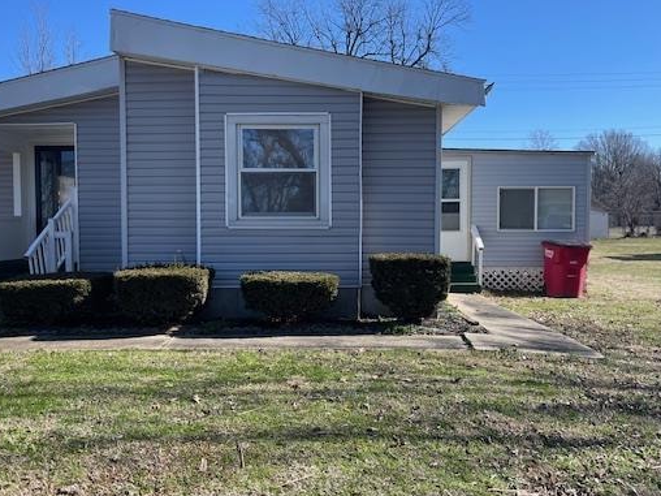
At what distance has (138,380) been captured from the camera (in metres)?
5.08

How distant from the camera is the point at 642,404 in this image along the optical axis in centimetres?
471

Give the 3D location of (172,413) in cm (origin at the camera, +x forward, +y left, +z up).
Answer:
(423, 111, -116)

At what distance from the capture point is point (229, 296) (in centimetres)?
823

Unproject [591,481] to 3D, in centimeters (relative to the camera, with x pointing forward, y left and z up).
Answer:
(332, -142, -127)

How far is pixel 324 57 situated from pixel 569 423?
5441 mm

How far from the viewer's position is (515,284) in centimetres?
1359

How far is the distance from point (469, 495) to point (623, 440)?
1.43 m

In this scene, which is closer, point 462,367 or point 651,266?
point 462,367

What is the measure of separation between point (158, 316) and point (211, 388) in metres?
2.67

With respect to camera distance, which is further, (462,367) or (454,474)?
(462,367)

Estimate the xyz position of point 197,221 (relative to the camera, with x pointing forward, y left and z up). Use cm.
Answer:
(817, 181, 35)

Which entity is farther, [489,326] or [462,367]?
[489,326]

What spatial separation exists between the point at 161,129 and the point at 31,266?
295 centimetres

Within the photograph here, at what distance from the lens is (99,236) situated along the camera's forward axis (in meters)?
9.33

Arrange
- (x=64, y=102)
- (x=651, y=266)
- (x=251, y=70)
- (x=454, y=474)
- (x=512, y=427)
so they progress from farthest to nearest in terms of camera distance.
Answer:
(x=651, y=266) → (x=64, y=102) → (x=251, y=70) → (x=512, y=427) → (x=454, y=474)

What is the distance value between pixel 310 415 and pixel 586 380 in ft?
8.71

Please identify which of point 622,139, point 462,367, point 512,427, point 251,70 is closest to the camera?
point 512,427

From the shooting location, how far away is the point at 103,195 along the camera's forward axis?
9285 millimetres

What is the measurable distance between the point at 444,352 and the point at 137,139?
4953 millimetres

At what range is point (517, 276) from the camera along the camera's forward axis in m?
13.6

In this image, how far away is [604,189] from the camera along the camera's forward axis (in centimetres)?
6767

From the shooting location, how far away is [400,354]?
6274mm
